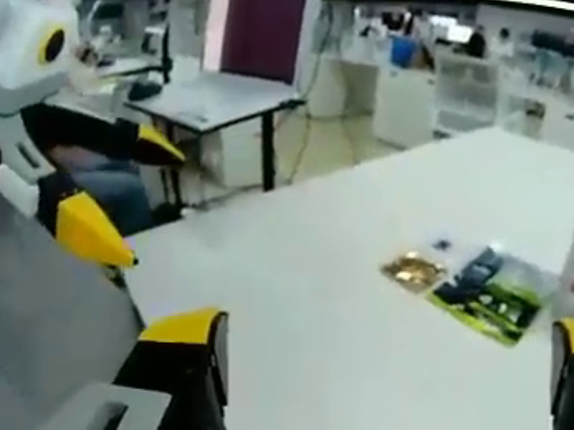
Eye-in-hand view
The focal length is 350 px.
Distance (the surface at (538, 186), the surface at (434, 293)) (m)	0.459
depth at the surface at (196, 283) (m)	0.400
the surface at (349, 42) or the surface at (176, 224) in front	surface at (176, 224)
